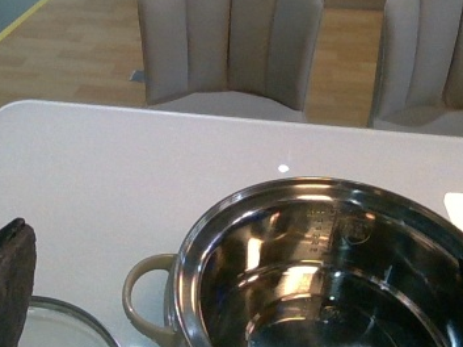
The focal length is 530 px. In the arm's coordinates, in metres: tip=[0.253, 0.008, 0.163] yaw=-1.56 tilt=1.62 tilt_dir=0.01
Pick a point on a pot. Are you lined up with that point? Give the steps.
Pot: pixel (319, 318)
Spot straight below the gripper: below the picture
Gap right in the picture ≈ 0.103 m
Gap up in the picture ≈ 0.244 m
Picture right, in the arm's axes = (cos(yaw), sin(yaw)) = (cos(-1.56), sin(-1.56)) = (0.011, -1.000)
Picture up, in the arm's axes = (-sin(yaw), cos(yaw)) = (1.000, 0.011)
Move = gap right × picture right + gap up × picture up = 0.103 × (0.011, -1.000) + 0.244 × (1.000, 0.011) = (0.245, -0.100) m
Goal = tip + move = (0.253, 0.008) + (0.245, -0.100) = (0.498, -0.092) m
Distance to move = √(0.245² + (-0.100)²) = 0.265 m
Lined up (within 0.02 m)? 0.265 ≥ 0.02, so no
